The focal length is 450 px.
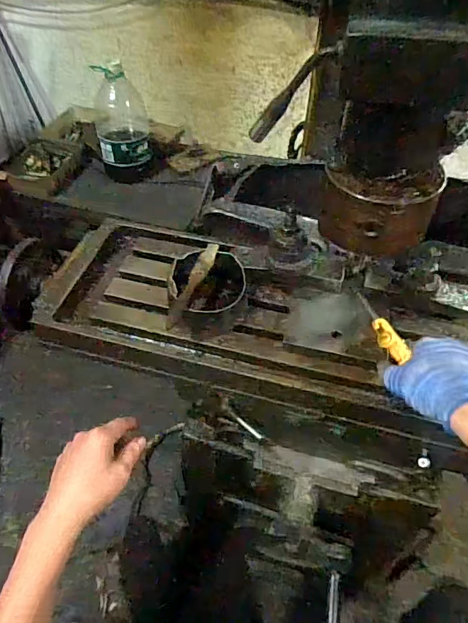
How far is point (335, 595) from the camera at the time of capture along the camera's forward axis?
61.3 centimetres

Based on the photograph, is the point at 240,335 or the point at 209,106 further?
the point at 209,106

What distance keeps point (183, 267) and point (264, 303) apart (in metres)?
0.123

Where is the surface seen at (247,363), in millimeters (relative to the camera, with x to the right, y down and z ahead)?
(18, 68, 592)

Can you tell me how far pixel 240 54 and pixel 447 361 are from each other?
1.490m

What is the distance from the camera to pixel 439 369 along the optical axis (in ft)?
1.509

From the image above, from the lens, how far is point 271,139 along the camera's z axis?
1.798m

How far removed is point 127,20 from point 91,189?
0.619 m

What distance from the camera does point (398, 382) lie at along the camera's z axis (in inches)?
19.17

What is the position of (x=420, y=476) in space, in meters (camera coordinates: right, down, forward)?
(0.273, 0.242, 0.675)

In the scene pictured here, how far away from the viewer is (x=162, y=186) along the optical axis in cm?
159.1

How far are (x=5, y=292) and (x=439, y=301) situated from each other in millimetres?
636

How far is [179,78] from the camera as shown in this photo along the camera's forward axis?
170.4cm

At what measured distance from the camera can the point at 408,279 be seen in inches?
23.39

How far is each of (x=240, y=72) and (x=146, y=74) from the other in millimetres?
368

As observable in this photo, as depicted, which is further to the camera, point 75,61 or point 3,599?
point 75,61

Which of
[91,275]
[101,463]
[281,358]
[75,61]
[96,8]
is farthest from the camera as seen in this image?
[75,61]

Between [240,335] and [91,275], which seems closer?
[240,335]

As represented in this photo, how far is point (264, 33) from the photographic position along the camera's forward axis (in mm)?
1511

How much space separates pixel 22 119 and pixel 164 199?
0.937 meters

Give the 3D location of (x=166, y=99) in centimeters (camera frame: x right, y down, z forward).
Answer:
(-26.9, -84.4, 177.6)

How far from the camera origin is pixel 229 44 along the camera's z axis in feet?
5.147

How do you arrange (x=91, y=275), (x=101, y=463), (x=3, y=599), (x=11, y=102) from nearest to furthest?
(x=3, y=599) → (x=101, y=463) → (x=91, y=275) → (x=11, y=102)
